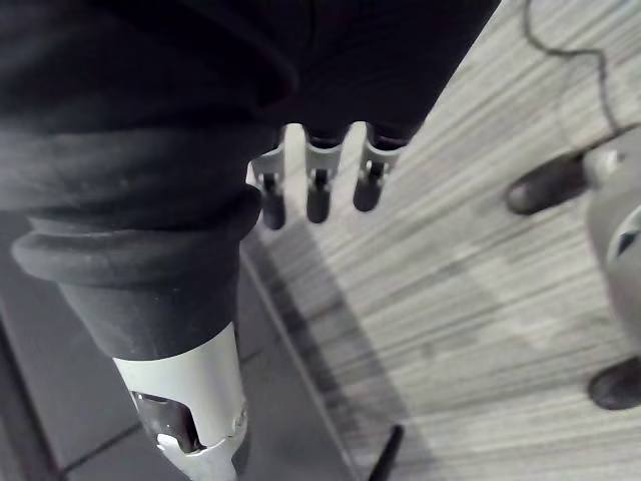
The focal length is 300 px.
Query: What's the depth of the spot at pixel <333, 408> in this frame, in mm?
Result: It's roughly 771mm from the lens.
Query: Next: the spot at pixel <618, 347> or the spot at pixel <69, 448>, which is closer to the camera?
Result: The closer one is the spot at pixel <69, 448>.
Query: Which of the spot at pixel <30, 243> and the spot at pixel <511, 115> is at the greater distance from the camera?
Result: The spot at pixel <511, 115> is the farther one.
